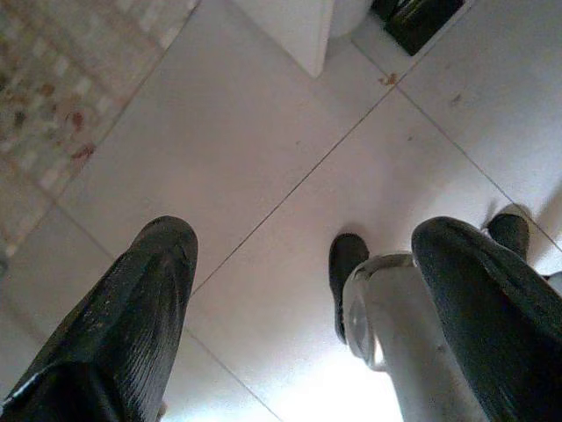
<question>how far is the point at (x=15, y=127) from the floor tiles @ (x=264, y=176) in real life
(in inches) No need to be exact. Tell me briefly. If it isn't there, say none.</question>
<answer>Straight line: 19 inches.</answer>
